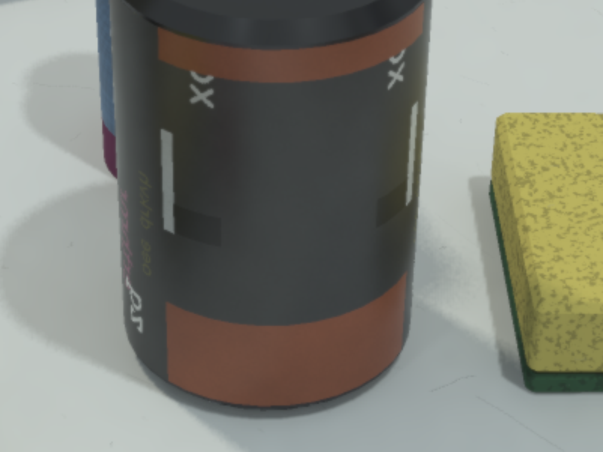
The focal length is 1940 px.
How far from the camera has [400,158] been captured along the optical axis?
44.8 centimetres

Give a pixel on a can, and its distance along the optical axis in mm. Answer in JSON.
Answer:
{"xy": [268, 141], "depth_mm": 426}

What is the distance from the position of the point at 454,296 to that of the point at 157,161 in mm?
110

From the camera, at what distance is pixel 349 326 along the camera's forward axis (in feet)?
1.523

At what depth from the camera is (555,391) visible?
19.03 inches

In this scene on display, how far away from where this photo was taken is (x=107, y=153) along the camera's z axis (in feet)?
1.834

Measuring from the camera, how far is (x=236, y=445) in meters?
0.467

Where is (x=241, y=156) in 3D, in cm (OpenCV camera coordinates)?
(-1.3, -1.5, 42.9)

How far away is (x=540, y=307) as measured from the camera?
470 mm

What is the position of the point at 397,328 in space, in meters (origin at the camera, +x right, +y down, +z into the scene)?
(0.024, 0.025, 0.482)

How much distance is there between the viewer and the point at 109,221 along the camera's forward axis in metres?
0.541

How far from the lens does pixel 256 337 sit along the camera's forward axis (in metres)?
0.459
